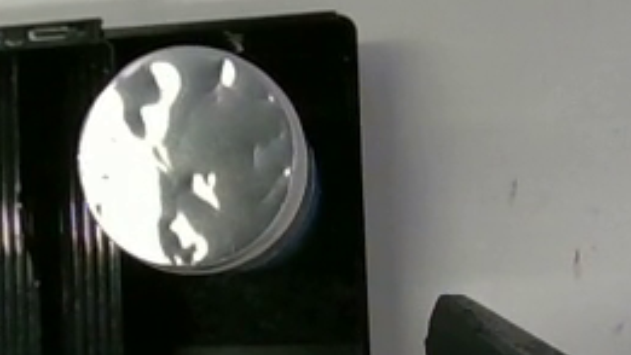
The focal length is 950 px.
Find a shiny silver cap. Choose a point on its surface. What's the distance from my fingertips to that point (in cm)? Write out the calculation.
Where the fingertips would meet: at (152, 315), depth ~ 14.9 cm
Shiny silver cap: at (197, 160), depth ~ 23.9 cm
Forward = object depth - fingertip depth = 23.9 - 14.9 = 9.0 cm
Right of the fingertips ~ 0.8 cm
Down from the fingertips ~ -2.8 cm
Straight-line distance = sqrt(forward**2 + right**2 + down**2) = sqrt(9.0**2 + 0.8**2 + (-2.8)**2) = 9.5 cm
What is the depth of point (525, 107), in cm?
37.5
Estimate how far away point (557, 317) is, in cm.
36.7
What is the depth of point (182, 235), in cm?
24.0
